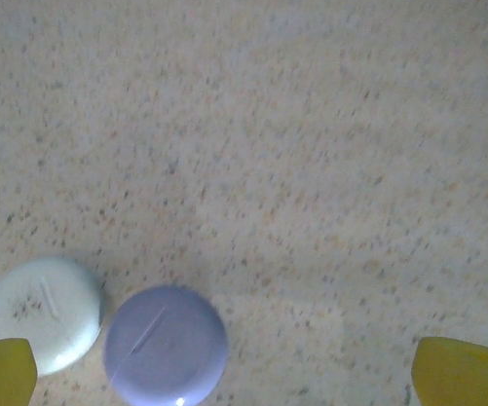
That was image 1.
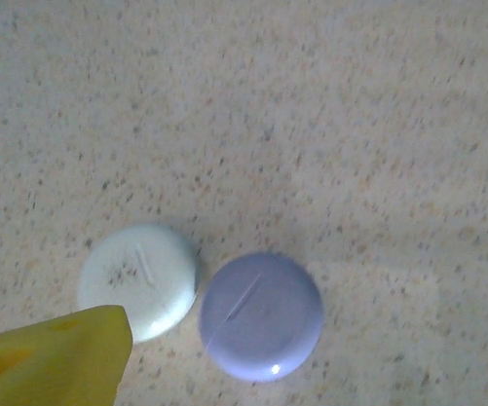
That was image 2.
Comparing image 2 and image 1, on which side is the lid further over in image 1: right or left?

left

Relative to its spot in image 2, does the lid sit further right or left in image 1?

left

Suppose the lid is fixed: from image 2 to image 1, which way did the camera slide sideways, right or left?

right

